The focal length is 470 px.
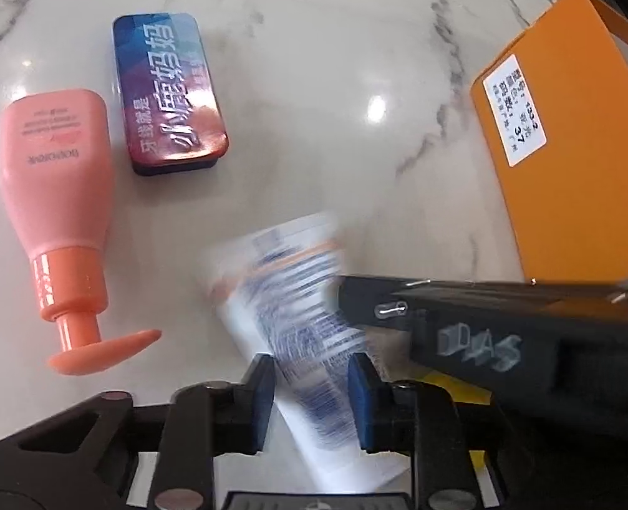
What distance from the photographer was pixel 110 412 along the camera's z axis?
86mm

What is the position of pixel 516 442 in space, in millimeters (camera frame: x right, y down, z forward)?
(37, 34, 74)

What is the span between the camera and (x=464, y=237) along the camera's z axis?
25.5 centimetres

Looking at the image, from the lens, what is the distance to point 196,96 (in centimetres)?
20.1

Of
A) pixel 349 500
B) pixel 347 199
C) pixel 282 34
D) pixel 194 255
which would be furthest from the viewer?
pixel 282 34

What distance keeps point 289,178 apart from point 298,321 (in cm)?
8.5

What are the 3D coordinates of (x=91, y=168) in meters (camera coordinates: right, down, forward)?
(-0.076, -0.030, 0.144)

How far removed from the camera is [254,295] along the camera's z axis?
0.556 ft

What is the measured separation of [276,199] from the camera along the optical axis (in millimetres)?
216

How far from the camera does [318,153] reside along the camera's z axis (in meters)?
0.23

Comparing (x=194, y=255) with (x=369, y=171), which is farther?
(x=369, y=171)

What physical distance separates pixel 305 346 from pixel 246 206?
0.08 meters

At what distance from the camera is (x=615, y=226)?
202mm

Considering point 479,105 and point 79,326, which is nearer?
point 79,326

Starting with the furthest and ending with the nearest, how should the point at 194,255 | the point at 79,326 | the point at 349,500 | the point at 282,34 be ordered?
the point at 282,34 > the point at 194,255 > the point at 79,326 > the point at 349,500

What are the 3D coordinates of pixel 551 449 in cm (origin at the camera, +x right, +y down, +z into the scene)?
(4.1, 3.4, 6.8)

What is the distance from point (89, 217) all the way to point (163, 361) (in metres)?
0.06

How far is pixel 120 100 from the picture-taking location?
19.0 centimetres

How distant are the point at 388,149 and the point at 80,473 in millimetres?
230

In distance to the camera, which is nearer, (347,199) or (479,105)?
(347,199)

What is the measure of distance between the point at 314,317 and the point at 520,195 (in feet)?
0.57

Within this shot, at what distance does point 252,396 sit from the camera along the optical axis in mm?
109

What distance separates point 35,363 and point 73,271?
46 mm
